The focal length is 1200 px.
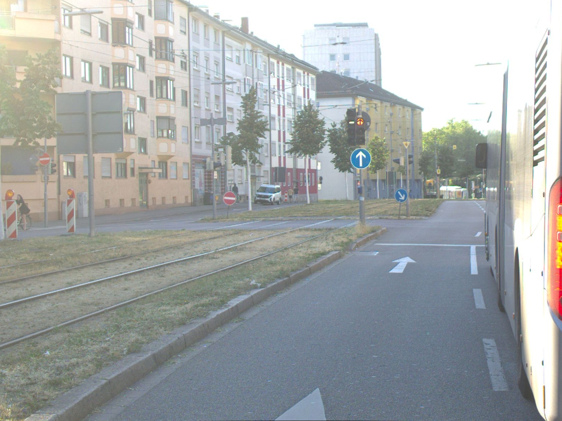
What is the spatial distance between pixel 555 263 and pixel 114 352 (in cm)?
547

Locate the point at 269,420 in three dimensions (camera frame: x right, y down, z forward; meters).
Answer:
(-0.07, 1.38, 7.95)

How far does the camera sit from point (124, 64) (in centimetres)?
7481

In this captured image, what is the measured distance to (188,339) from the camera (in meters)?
11.0

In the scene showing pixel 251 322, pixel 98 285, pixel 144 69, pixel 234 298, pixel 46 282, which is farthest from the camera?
pixel 144 69

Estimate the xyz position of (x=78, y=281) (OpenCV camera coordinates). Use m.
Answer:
(-3.26, 1.14, 19.47)

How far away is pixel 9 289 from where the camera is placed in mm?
18301

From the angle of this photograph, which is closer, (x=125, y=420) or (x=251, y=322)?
(x=125, y=420)

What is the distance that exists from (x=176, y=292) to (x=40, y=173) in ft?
154

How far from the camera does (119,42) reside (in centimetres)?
7443

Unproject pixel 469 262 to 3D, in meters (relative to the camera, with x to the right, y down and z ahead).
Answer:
(3.82, 1.05, 24.37)

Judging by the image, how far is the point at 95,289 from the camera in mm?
17551

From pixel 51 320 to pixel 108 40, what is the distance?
2350 inches

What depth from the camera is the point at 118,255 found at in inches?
1068

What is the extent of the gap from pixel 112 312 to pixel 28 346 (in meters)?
3.03

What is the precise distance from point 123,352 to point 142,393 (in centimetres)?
122

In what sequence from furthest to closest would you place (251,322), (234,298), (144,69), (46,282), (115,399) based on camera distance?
(144,69), (46,282), (234,298), (251,322), (115,399)

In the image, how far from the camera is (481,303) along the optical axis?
1574 centimetres

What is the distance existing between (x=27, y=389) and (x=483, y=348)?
477 centimetres

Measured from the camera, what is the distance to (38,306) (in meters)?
15.2

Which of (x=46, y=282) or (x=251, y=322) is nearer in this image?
(x=251, y=322)

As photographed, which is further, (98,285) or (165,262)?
(165,262)

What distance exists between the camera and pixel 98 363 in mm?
9596
